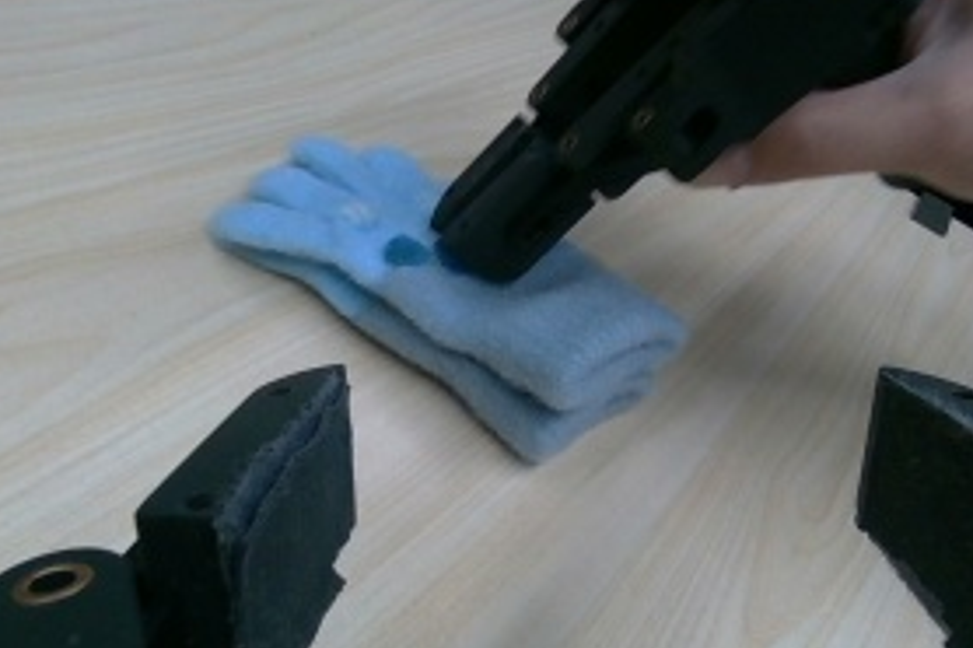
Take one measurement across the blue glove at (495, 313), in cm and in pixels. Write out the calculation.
Actual span ≈ 12.9 cm
Edges: (286, 165), (627, 406)
Span in pixels = √((627 - 286)² + (406 - 165)²) = 418 px
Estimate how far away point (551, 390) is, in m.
0.19
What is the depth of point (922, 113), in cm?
17.3
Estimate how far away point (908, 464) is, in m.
0.09
